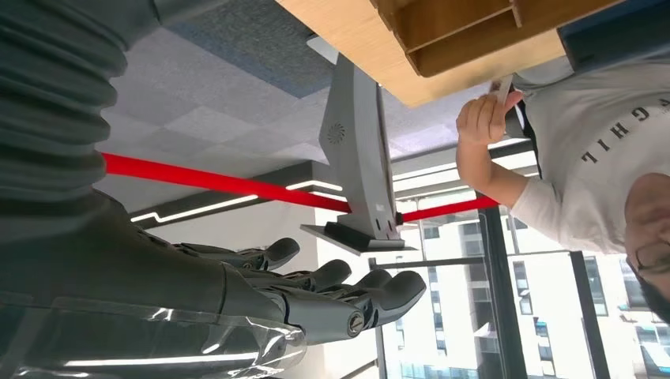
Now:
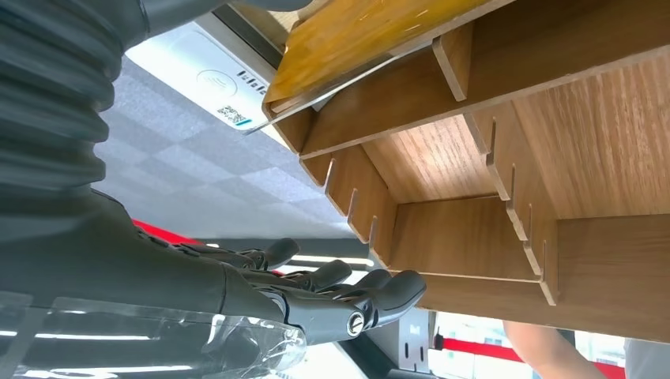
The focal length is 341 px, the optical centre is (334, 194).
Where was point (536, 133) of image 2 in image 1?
out of view
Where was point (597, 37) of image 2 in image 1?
out of view
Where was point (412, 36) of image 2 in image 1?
out of view
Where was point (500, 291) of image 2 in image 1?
[488, 36]
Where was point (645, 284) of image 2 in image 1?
out of view
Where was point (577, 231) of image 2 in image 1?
out of view
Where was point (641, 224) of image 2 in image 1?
out of view
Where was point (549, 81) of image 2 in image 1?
out of view
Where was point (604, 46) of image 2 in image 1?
out of view
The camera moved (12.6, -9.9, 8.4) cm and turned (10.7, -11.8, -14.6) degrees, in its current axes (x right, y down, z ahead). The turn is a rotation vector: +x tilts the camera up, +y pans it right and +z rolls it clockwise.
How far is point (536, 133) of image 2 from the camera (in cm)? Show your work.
In image 1: out of view, so can't triangulate
Estimated depth ≈ 16.6 cm
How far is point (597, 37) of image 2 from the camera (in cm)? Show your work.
In image 1: out of view, so can't triangulate
Estimated depth ≈ 10.1 cm
